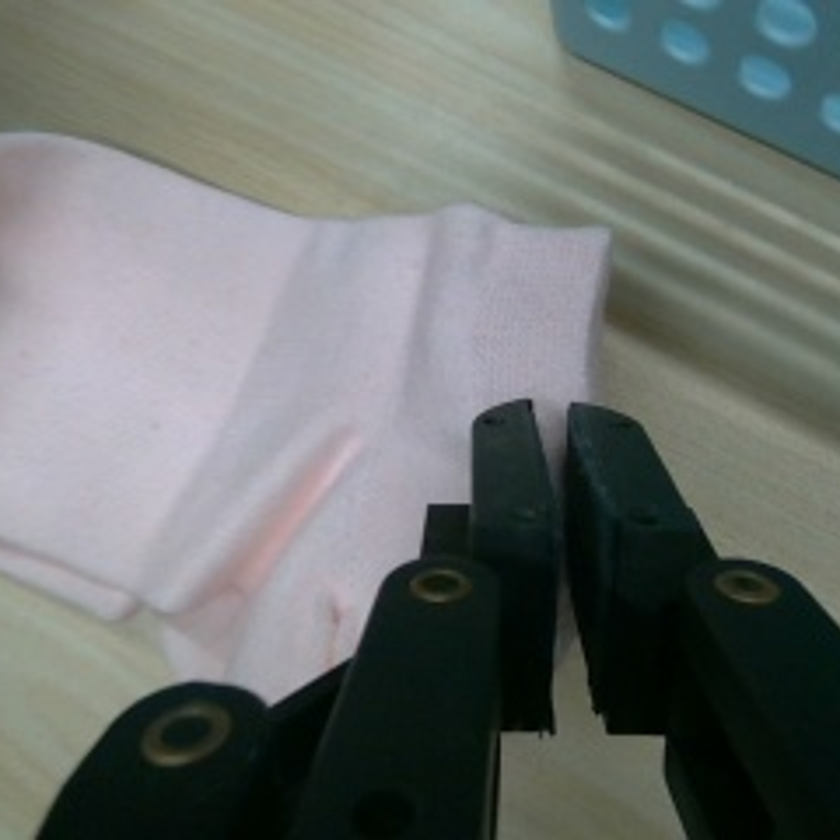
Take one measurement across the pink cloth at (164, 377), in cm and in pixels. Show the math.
Physical size: about 8.9 cm
Endpoints: (124, 613), (197, 185)
Size in the image = sqrt((197 - 124)^2 + (613 - 185)^2) = 434 px
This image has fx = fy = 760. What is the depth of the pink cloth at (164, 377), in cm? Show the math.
Distance from the camera = focal length * physical size / size in the image = 760 * 8.9 / 434 = 15.6 cm
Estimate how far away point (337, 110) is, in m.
0.16
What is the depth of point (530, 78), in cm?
15.7
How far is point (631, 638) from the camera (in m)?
0.08
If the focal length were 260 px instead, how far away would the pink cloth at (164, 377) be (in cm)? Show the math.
Distance from the camera = focal length * physical size / size in the image = 260 * 8.9 / 434 = 5.3 cm
